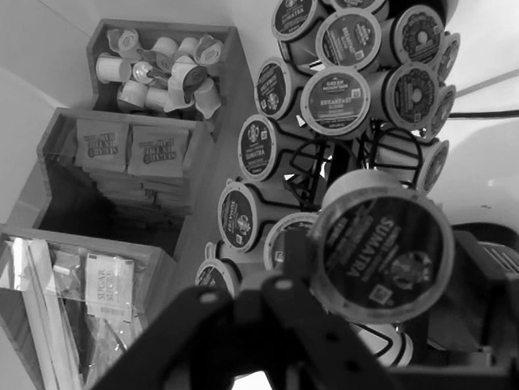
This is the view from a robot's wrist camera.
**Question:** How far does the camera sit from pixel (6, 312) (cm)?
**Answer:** 48.1 centimeters.

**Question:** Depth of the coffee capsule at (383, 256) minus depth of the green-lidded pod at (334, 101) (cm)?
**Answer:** -19.3 centimeters.

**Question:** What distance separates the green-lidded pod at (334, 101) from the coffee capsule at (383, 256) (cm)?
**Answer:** 21.2 centimeters.

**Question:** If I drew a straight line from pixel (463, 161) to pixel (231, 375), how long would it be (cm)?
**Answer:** 61.8 centimeters.

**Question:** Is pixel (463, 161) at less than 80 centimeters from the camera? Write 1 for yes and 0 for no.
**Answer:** 1

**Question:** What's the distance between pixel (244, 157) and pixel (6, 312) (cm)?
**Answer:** 29.3 centimeters.

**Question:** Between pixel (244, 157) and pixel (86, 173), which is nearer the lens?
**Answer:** Pixel (244, 157).

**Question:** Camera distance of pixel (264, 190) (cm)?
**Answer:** 36.0 centimeters.

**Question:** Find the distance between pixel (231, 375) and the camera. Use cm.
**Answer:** 11.8 centimeters.

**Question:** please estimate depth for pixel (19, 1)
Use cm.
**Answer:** 56.8 centimeters.

